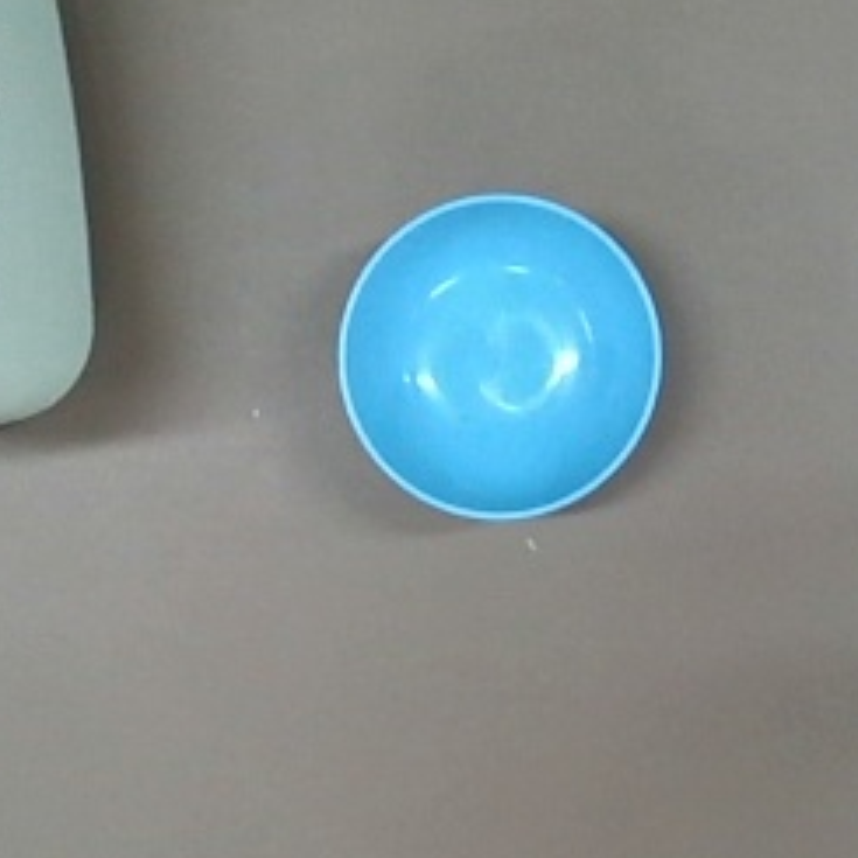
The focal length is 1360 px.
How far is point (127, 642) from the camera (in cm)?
64.4
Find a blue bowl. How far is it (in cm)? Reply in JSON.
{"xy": [502, 327], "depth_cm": 59.7}
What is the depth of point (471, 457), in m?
0.603
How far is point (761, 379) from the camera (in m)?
0.621
